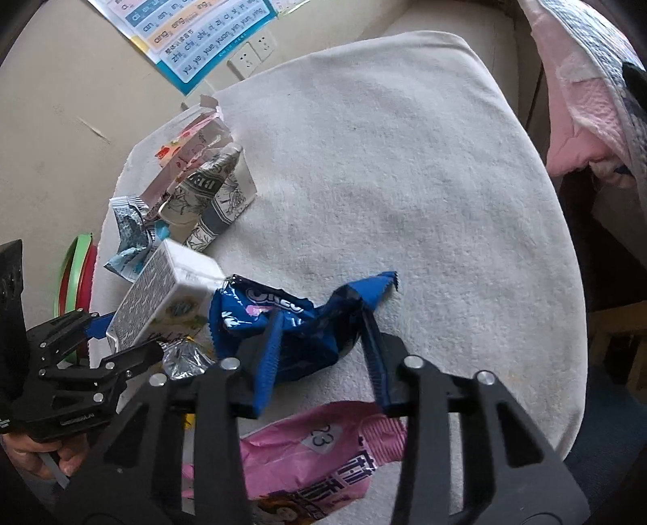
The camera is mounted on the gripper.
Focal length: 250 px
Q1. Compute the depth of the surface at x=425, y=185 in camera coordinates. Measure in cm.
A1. 14.6 cm

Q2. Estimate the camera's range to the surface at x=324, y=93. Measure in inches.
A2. 7.9 in

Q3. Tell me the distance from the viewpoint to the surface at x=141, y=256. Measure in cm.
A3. 19.0 cm

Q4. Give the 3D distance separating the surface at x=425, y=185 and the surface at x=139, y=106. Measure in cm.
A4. 59.7 cm

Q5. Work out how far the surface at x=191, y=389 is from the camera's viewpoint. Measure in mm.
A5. 67 mm

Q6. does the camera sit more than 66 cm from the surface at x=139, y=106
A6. nope

